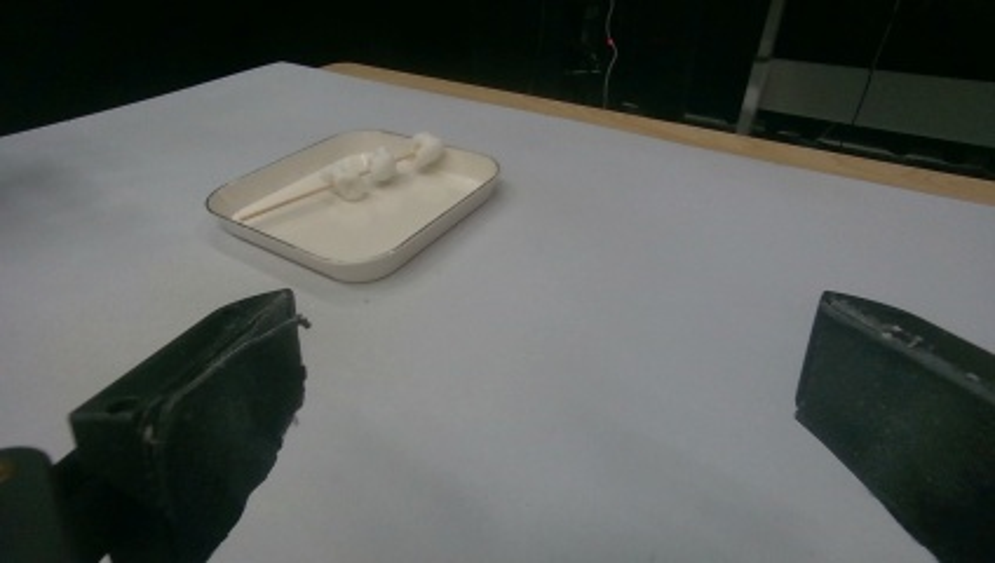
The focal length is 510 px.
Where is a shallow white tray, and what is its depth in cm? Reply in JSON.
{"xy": [350, 240], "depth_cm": 30.7}
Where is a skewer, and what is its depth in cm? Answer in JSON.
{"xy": [341, 174], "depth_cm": 36.4}
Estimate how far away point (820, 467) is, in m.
0.181
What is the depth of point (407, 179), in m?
0.371
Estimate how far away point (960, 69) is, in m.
1.300
